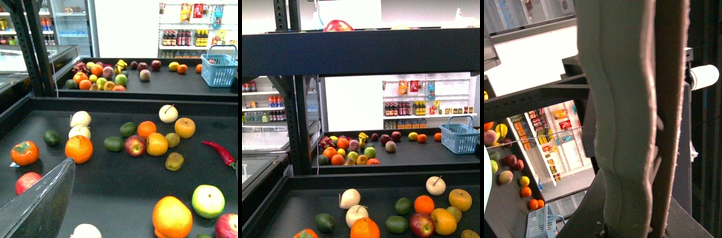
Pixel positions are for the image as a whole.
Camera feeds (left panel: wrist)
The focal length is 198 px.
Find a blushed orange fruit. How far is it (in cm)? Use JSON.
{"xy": [171, 217], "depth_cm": 45.8}
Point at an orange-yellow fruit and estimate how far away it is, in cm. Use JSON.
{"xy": [156, 144], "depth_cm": 72.7}
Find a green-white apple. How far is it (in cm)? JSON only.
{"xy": [209, 201], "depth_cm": 51.3}
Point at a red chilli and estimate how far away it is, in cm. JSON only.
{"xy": [220, 153], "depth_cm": 76.0}
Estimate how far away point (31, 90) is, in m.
1.18
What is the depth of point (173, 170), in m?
0.69
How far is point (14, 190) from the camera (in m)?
0.62
